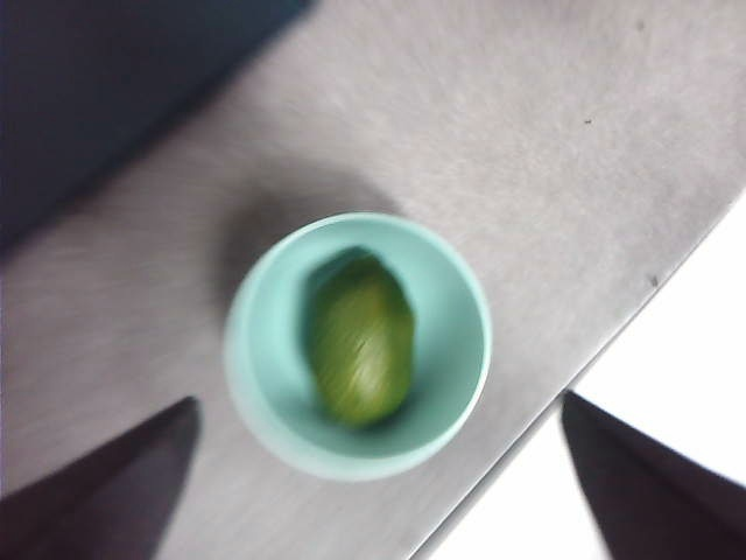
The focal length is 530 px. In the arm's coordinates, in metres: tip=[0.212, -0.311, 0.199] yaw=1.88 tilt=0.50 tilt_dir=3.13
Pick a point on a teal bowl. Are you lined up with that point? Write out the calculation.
Teal bowl: pixel (275, 358)
Where the gripper would land: (337, 374)
Offset right in the image ~ -0.030 m
Offset up in the image ~ 0.008 m
Image right, in the arm's axes = (cos(yaw), sin(yaw)) = (cos(1.88), sin(1.88)) = (-0.304, 0.953)
Image up, in the arm's axes = (-sin(yaw), cos(yaw)) = (-0.953, -0.304)
Move = offset right * image right + offset up * image up = -0.030 * (-0.304, 0.953) + 0.008 * (-0.953, -0.304) = (0.001, -0.031) m
Goal = tip + move = (0.212, -0.311) + (0.001, -0.031) = (0.213, -0.342) m
Distance to move = sqrt(0.001**2 + (-0.031)**2) = 0.031 m
Lined up (within 0.02 m)? 0.031 >= 0.02, so no
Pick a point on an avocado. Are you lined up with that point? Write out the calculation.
Avocado: pixel (361, 320)
Where the gripper would land: (337, 374)
Offset right in the image ~ 0.011 m
Offset up in the image ~ 0.026 m
Image right, in the arm's axes = (cos(yaw), sin(yaw)) = (cos(1.88), sin(1.88)) = (-0.304, 0.953)
Image up, in the arm's axes = (-sin(yaw), cos(yaw)) = (-0.953, -0.304)
Move = offset right * image right + offset up * image up = 0.011 * (-0.304, 0.953) + 0.026 * (-0.953, -0.304) = (-0.028, 0.003) m
Goal = tip + move = (0.212, -0.311) + (-0.028, 0.003) = (0.184, -0.308) m
Distance to move = sqrt((-0.028)**2 + 0.003**2) = 0.028 m
Lined up (within 0.02 m)? 0.028 >= 0.02, so no
